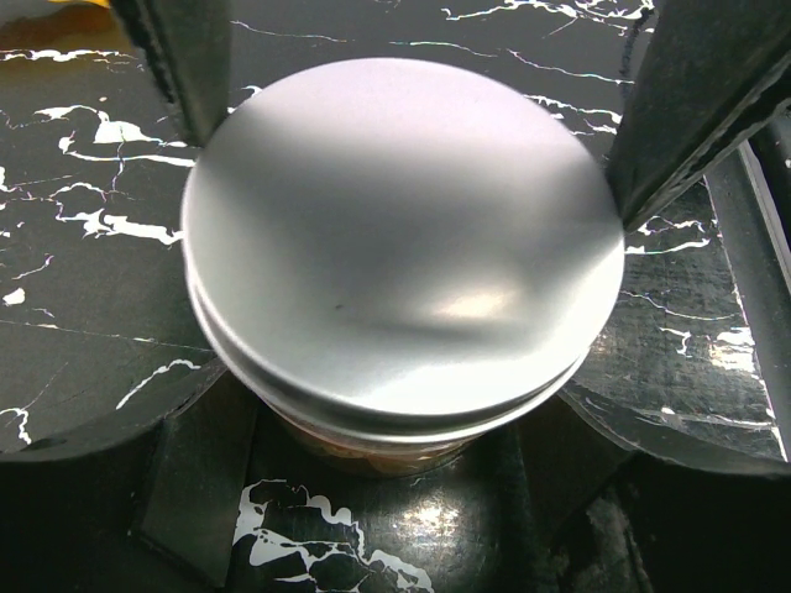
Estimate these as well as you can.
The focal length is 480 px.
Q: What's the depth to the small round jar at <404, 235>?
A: Around 8.4 cm.
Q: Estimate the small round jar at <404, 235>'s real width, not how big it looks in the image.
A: It's about 8.2 cm across.
